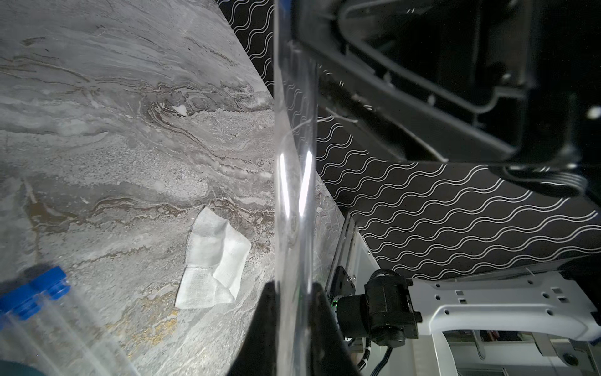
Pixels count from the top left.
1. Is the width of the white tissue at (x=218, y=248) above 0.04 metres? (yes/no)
yes
